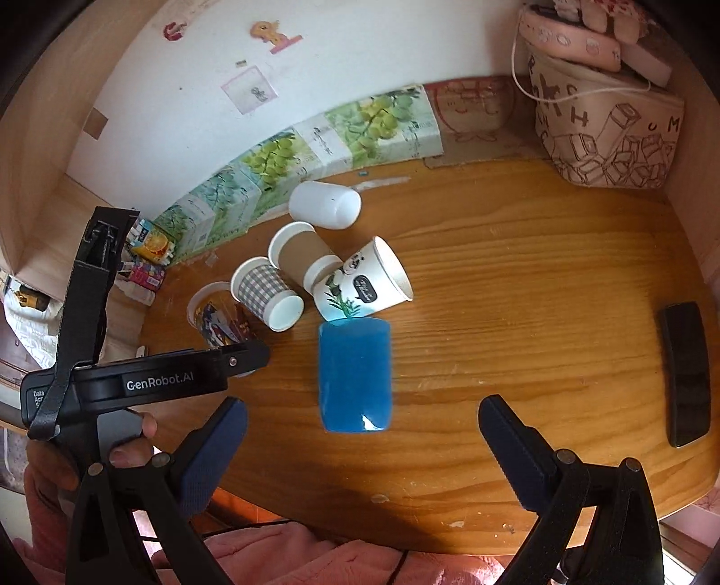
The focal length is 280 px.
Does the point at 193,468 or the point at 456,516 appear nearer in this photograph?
the point at 193,468

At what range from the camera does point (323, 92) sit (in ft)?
0.985

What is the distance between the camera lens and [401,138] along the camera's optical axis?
37.6 centimetres

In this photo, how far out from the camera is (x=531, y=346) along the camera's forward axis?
225 mm

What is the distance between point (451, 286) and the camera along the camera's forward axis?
278mm

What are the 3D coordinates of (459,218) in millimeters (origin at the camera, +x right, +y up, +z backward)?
(112, 117, -301)

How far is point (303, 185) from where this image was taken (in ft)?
1.158

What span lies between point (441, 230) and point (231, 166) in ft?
1.348

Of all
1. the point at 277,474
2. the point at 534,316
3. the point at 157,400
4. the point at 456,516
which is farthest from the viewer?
the point at 277,474

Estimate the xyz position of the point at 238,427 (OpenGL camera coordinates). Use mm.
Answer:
(-50, -43, -96)

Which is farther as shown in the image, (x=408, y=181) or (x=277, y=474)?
(x=408, y=181)

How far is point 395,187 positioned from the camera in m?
0.357

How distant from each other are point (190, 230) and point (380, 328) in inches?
25.62

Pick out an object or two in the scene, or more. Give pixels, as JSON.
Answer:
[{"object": "black phone", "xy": [686, 378]}]

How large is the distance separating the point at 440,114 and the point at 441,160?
84 mm

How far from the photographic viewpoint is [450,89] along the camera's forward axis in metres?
0.275

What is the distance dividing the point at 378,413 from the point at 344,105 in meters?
0.408

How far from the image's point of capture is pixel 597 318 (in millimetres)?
201
